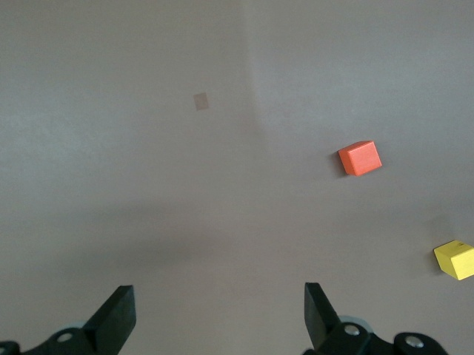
The block at pixel (359, 157) is roughly 6.2 cm across.
The distance between the lens and the block at pixel (359, 157) is 50.1 cm.
